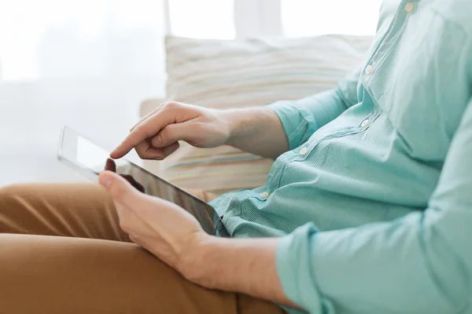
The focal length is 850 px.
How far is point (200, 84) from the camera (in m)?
1.411
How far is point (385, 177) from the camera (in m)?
0.972
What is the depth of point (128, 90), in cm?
186.7
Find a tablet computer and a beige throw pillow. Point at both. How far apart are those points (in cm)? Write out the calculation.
Tablet computer: pixel (134, 173), depth: about 103.4 cm
Beige throw pillow: pixel (245, 90), depth: about 139.9 cm
Offset in the image plane: about 18.9 cm
Depth offset = 139.9 - 103.4 = 36.5 cm
Straight-line distance = sqrt(offset in the image plane^2 + depth offset^2) = sqrt(18.9^2 + 36.5^2) = 41.1 cm
